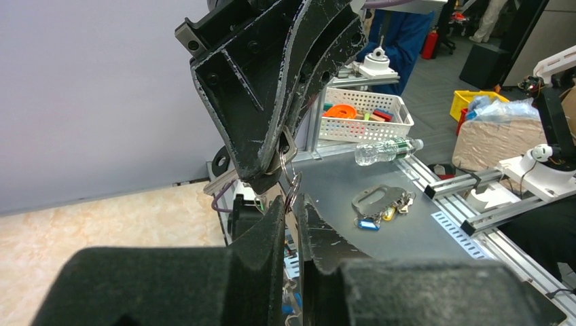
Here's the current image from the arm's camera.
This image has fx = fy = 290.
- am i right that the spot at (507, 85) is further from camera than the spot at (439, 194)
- Yep.
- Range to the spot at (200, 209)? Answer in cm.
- 65.1 cm.
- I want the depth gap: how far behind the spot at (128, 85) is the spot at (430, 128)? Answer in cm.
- 214.4 cm.
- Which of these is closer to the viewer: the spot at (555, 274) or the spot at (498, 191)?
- The spot at (555, 274).
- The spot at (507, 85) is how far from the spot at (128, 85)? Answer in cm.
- 453.5 cm.
